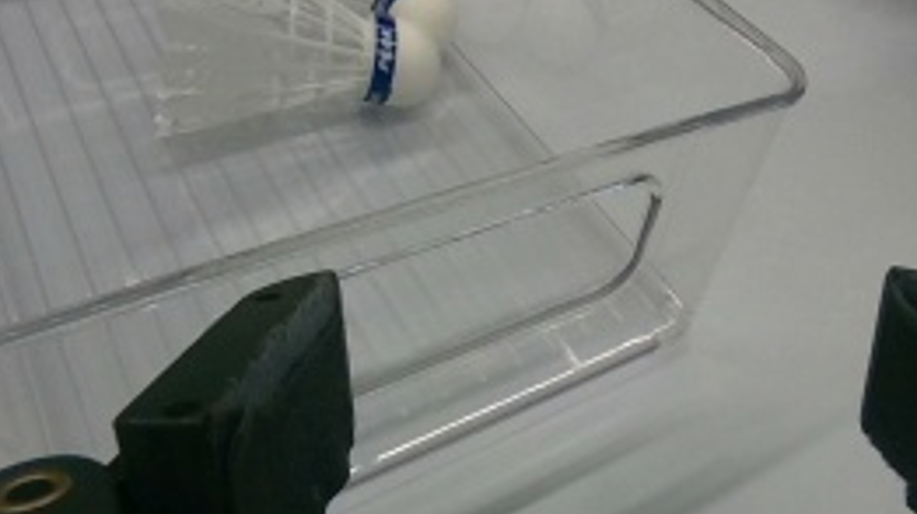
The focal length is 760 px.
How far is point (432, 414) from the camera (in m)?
0.179
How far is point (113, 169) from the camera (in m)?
0.214
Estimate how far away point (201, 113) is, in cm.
20.3
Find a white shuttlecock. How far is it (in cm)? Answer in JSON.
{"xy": [274, 47], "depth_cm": 20.2}
